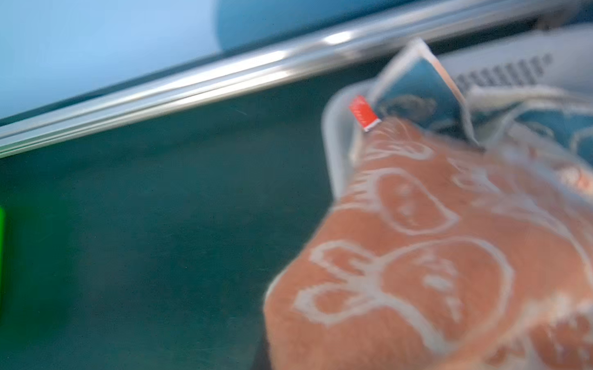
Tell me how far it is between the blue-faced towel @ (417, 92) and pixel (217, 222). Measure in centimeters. 28.6 centimeters
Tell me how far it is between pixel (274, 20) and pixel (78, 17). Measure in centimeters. 21.8 centimeters
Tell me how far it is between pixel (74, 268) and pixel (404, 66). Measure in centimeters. 51.9 centimeters
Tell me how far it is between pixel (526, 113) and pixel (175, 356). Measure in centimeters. 47.4 centimeters
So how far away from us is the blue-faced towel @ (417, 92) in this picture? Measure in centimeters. 26.3 centimeters
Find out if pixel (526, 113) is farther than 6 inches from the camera yes
